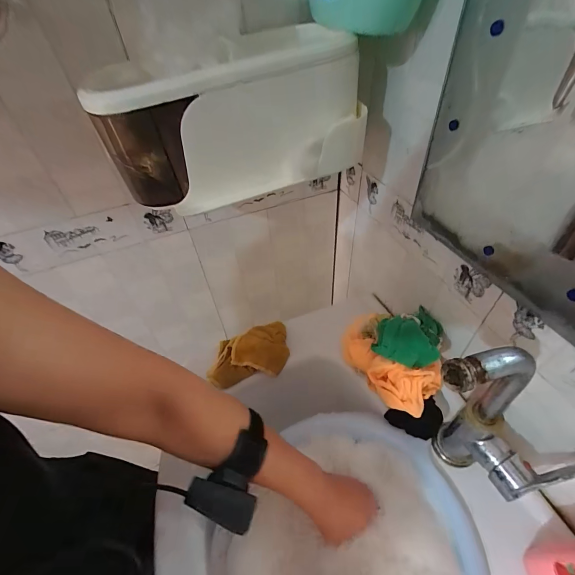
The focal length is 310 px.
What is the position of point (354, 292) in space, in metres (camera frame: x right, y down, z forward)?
(0.146, 0.010, 0.684)

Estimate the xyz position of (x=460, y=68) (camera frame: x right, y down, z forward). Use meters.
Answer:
(0.174, -0.220, 0.316)

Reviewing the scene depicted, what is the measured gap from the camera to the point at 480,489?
0.40 m

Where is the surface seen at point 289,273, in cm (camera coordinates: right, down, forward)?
(0.5, -3.2, 69.5)

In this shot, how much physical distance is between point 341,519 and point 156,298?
47.9 cm

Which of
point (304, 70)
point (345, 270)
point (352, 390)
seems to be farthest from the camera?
point (345, 270)

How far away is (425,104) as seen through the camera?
0.36 meters

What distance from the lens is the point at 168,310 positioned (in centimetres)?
64.8

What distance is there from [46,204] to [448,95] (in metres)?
0.53

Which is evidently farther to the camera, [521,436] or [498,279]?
[521,436]

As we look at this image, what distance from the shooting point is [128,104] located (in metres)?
0.28

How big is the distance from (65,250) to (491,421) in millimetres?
626

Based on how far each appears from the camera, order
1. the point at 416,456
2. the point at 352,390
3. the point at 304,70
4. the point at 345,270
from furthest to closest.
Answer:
the point at 345,270 > the point at 352,390 > the point at 416,456 > the point at 304,70

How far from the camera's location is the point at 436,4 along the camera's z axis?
0.32m

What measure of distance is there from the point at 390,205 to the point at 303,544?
18.85 inches

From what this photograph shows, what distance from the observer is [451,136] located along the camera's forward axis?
1.166ft

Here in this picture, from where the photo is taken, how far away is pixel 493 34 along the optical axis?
0.904 ft

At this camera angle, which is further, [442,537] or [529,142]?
[529,142]

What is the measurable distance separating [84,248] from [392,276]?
0.52 m

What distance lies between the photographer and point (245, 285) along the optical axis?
70.0 centimetres

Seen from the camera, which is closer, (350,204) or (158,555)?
(158,555)

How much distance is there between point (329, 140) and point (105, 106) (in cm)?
22.4

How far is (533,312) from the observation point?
32.7 centimetres
